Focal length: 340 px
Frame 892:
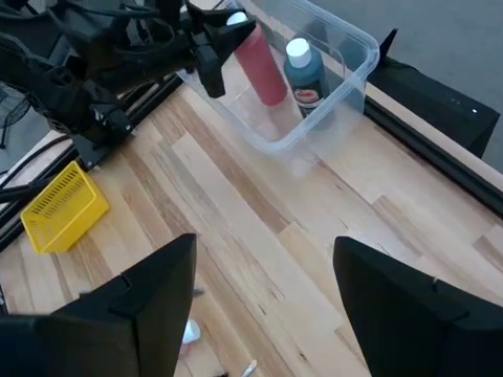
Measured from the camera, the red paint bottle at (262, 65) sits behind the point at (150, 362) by forty-two centimetres.
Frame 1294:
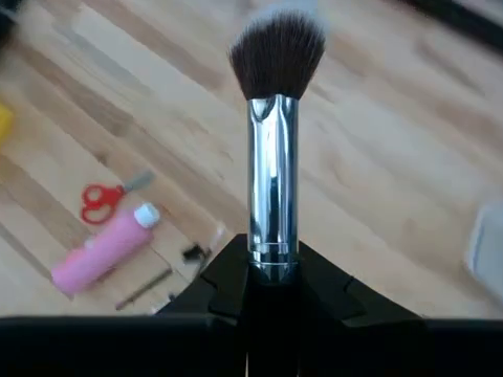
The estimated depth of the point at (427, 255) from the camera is forty centimetres.
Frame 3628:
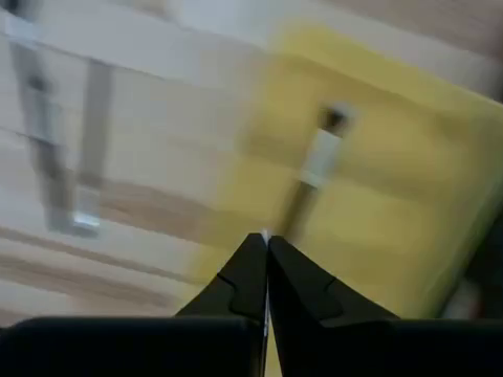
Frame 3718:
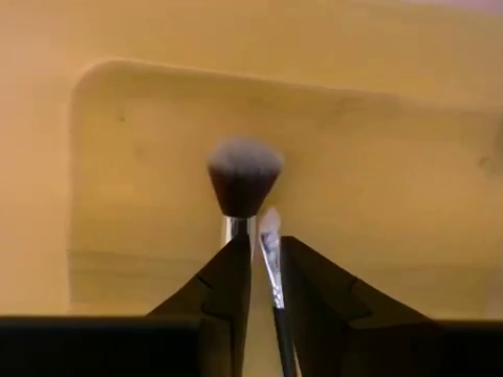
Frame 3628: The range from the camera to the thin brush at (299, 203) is thirty-one centimetres.
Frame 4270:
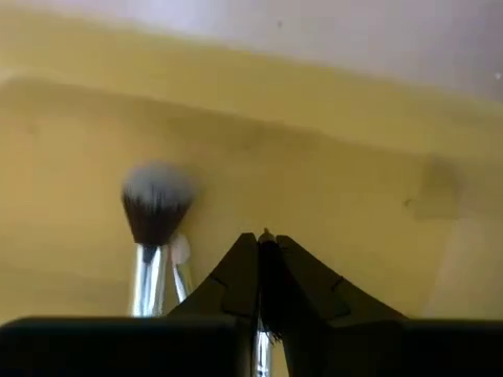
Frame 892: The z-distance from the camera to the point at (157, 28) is forty centimetres.
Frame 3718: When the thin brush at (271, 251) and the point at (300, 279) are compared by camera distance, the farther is the thin brush at (271, 251).
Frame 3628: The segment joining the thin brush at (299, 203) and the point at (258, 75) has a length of twelve centimetres.
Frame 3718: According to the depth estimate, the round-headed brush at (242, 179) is twelve centimetres from the camera.
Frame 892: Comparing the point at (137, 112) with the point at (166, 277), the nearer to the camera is the point at (166, 277).
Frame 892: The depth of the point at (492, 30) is one hundred forty-four centimetres.
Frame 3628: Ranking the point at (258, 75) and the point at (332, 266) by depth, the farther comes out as the point at (332, 266).
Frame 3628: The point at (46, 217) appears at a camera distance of thirty-one centimetres.
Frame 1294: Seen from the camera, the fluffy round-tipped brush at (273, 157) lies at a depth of eight centimetres.
